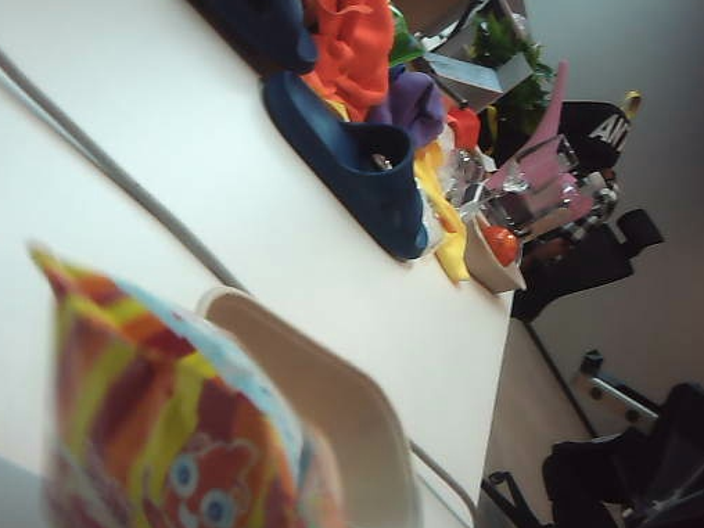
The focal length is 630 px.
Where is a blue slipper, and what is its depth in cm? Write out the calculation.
Location: (349, 165)
Edge pixels: (288, 72), (425, 228)
Apparent size = √((425 − 288)² + (228 − 72)²) = 208 px
Actual size ≈ 23.1 cm
Depth = focal length × actual size ÷ apparent size = 630 × 23.1 ÷ 208 = 70.0 cm
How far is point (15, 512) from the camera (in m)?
0.23
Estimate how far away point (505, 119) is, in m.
1.47
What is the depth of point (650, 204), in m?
4.41
